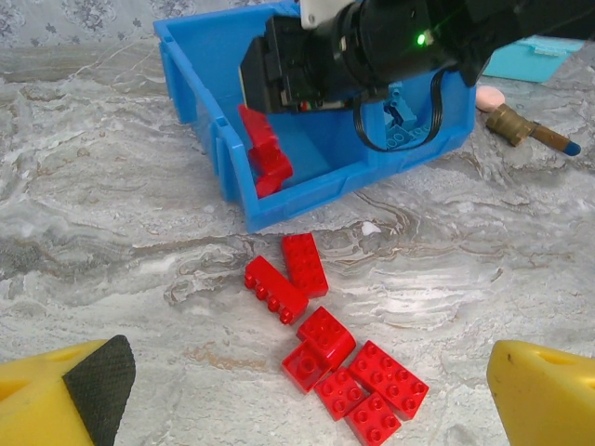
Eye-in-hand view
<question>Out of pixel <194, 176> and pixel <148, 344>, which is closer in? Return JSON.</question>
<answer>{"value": "pixel <148, 344>"}</answer>
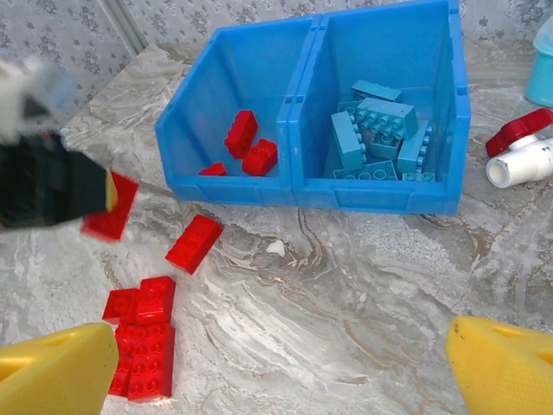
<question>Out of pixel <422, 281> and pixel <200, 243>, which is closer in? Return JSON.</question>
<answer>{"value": "pixel <422, 281>"}</answer>
